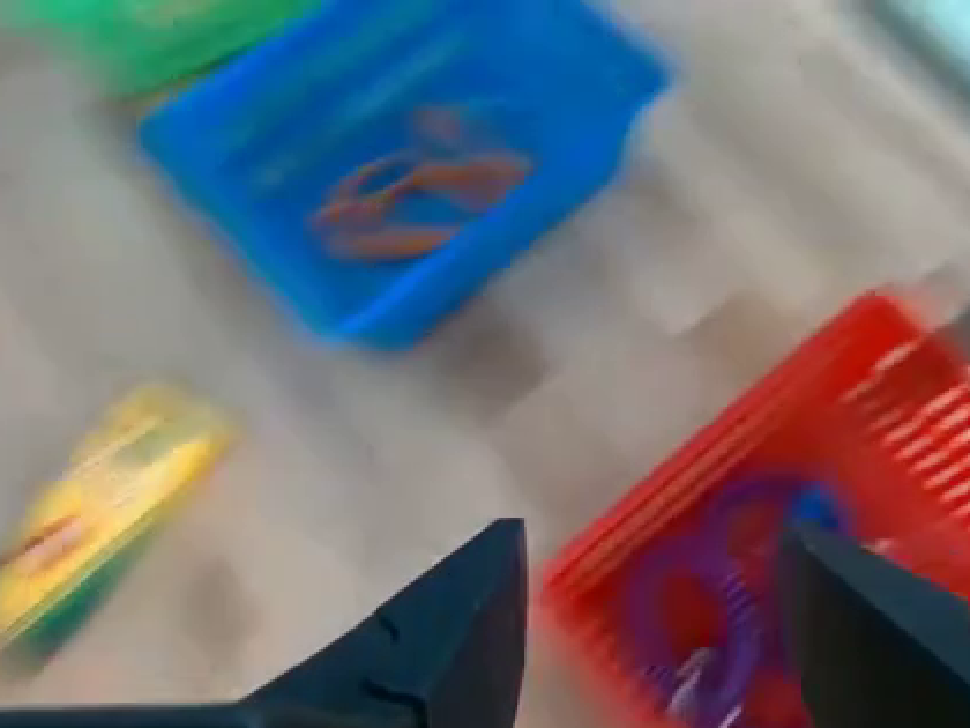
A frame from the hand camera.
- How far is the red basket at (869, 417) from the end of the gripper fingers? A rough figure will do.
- 19 cm
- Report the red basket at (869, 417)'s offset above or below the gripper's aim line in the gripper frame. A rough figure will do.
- down 4 cm
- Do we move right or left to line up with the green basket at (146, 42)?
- left
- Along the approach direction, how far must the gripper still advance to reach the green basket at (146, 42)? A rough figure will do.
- 25 cm
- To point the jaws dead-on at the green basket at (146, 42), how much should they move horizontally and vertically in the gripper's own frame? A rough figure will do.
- left 20 cm and up 9 cm
